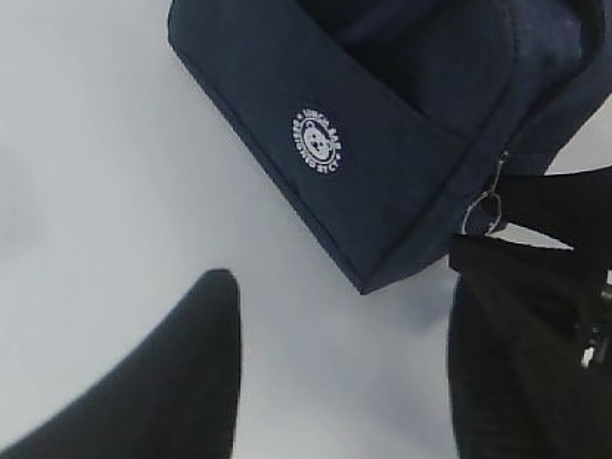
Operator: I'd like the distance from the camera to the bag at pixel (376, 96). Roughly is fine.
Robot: 32 centimeters
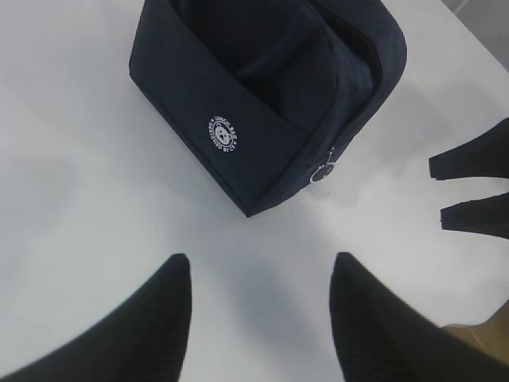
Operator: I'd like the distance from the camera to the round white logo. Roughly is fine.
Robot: 34 centimeters
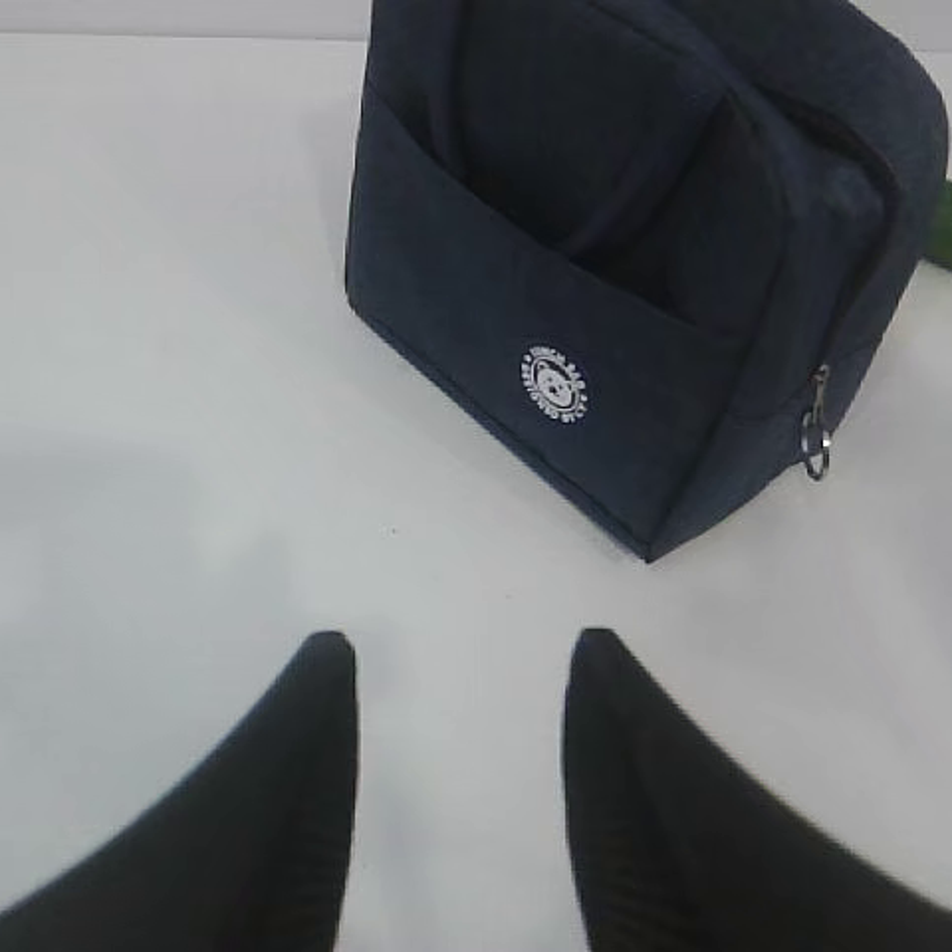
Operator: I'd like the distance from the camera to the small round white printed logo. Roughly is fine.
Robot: 38 centimeters
